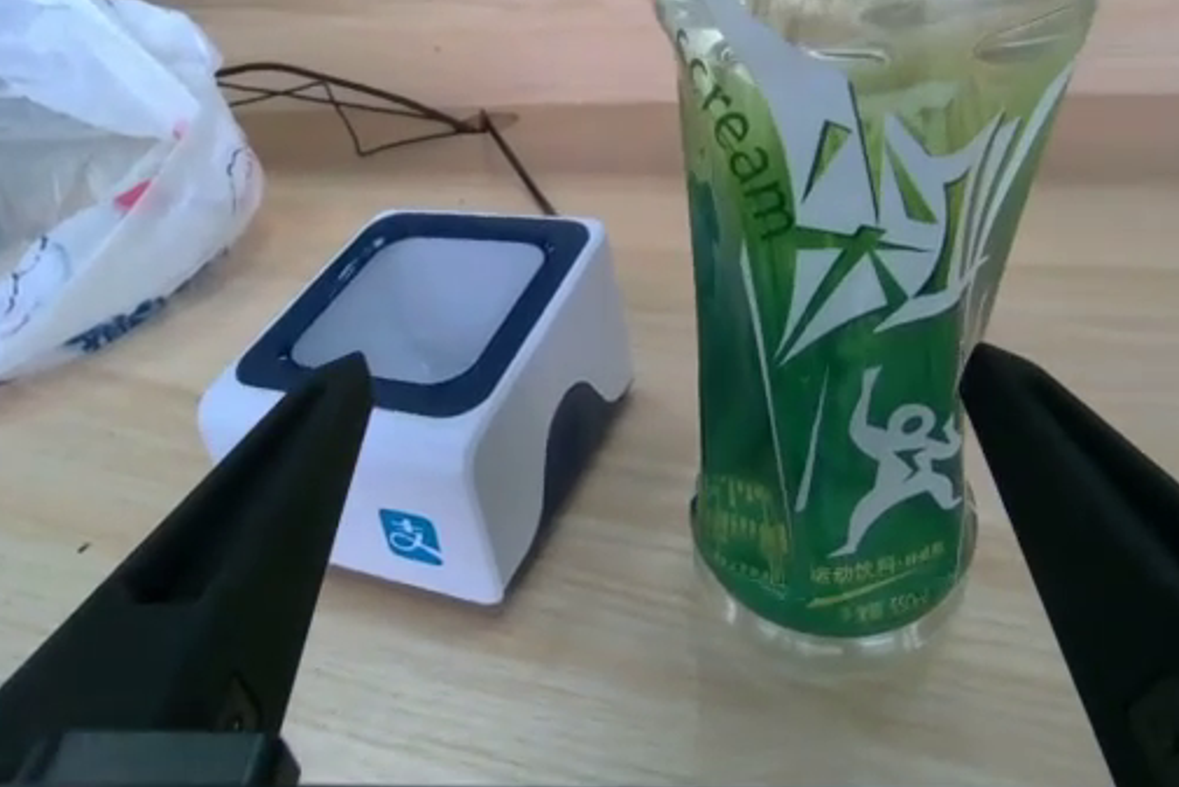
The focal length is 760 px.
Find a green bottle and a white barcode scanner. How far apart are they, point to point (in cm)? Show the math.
Green bottle: pixel (869, 92), depth ≈ 10.5 cm
White barcode scanner: pixel (470, 297), depth ≈ 23.8 cm
Offset in the image plane ≈ 8.1 cm
Depth offset = 23.8 - 10.5 = 13.3 cm
Total distance = √(offset in the image plane² + depth offset²) = √(8.1² + 13.3²) = 15.6 cm
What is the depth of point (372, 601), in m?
0.231
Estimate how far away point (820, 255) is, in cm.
12.4
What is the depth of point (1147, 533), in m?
0.084
